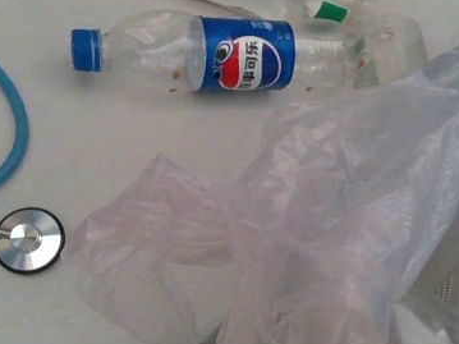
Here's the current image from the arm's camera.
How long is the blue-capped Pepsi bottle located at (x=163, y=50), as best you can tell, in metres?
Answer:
0.241
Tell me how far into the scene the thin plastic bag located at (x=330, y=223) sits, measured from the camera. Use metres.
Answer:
0.083
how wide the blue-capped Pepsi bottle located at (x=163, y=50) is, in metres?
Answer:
0.054
